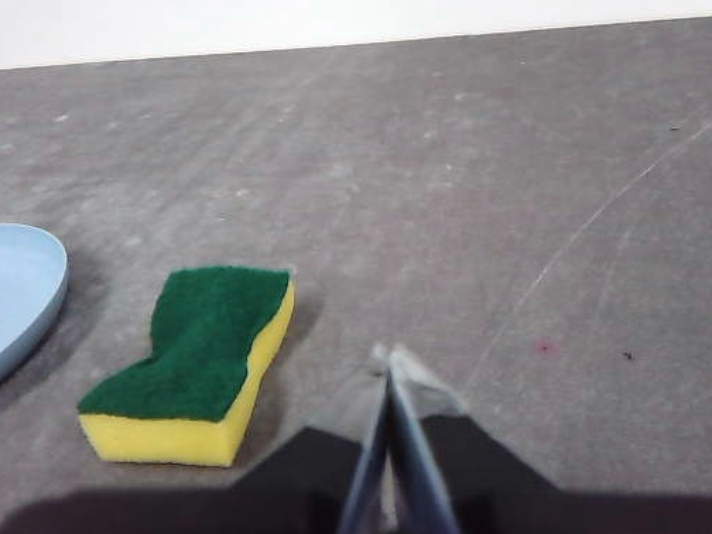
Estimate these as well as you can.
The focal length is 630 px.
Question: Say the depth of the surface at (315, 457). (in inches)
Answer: Approximately 3.5 in.

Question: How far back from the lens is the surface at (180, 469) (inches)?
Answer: About 11.0 in from the camera.

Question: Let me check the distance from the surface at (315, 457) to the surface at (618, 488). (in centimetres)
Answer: approx 18.8 cm

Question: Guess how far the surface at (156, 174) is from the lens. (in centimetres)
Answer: It's 53.9 cm away.

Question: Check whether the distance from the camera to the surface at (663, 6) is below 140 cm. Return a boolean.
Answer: true

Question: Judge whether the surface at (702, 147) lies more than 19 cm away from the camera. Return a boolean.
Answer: true

